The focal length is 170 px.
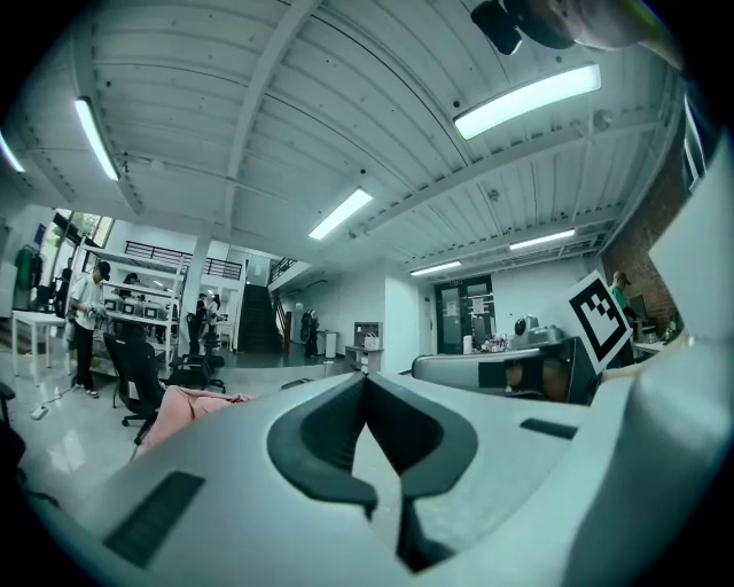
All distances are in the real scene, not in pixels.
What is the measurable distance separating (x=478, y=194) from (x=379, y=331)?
3.17 m

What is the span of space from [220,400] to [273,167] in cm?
219.6

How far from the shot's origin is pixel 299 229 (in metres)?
2.96

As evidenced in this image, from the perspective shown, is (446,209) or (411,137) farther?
(446,209)

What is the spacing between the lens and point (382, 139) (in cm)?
134.4

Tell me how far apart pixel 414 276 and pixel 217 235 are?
4786 millimetres

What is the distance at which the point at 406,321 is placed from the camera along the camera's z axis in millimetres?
4338

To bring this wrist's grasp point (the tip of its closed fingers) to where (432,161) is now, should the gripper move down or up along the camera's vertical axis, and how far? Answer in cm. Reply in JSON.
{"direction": "up", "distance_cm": 145.8}

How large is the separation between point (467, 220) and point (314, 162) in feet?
8.15

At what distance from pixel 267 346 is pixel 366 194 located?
4.73 meters

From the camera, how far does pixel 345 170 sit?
5.670 ft

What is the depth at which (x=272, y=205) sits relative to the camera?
2254mm

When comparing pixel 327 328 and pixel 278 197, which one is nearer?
pixel 278 197

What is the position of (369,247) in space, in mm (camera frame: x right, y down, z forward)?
(108, -928, 3642)

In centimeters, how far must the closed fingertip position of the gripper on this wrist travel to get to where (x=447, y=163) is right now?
224.0

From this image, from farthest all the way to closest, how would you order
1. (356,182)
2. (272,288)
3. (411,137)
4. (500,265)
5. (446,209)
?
(272,288), (500,265), (446,209), (356,182), (411,137)

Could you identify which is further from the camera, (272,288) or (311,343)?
(272,288)

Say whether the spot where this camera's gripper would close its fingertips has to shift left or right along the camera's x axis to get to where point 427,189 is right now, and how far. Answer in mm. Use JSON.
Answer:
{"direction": "right", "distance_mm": 778}

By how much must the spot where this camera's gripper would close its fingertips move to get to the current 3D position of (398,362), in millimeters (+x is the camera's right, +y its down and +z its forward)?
(792, 1676, 3779)

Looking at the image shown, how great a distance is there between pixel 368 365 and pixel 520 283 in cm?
447.3

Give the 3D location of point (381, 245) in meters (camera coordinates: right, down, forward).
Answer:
(0.350, -0.942, 3.592)

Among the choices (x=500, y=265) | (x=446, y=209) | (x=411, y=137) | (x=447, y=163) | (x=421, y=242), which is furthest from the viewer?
(x=500, y=265)

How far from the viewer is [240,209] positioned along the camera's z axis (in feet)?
7.29

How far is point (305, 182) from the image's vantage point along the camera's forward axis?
1884 millimetres

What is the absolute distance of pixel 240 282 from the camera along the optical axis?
426.3 centimetres

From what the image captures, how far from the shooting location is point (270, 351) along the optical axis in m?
4.38

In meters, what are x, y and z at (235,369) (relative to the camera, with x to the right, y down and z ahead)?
(-2.339, 1.446, 2.550)
